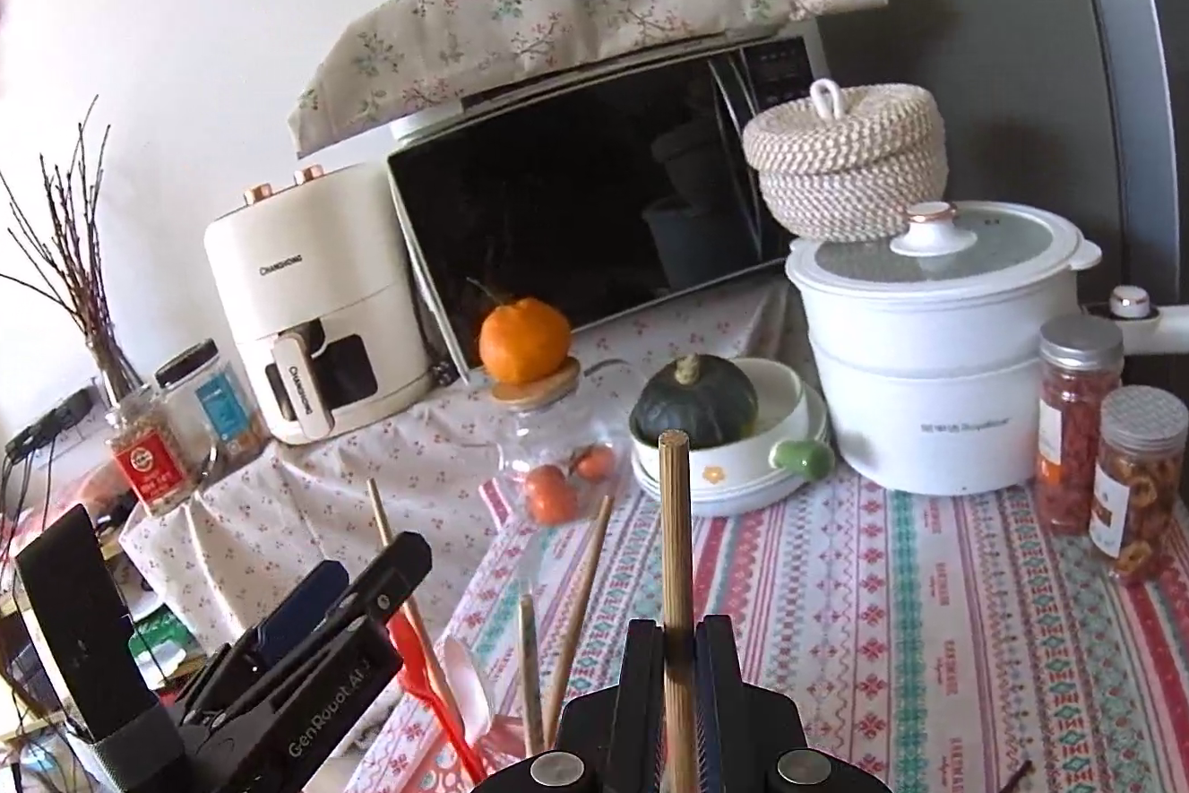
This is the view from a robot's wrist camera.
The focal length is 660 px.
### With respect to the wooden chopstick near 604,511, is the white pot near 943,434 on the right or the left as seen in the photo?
Right

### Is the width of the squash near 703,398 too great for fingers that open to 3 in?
Yes

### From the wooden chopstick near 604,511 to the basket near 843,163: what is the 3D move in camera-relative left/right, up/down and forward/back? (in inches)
Right by 7.3 in / up by 10.4 in / back by 4.9 in

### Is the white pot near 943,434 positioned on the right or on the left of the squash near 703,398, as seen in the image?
Right

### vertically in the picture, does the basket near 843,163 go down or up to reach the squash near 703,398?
Down

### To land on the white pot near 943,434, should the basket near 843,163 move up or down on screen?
Down

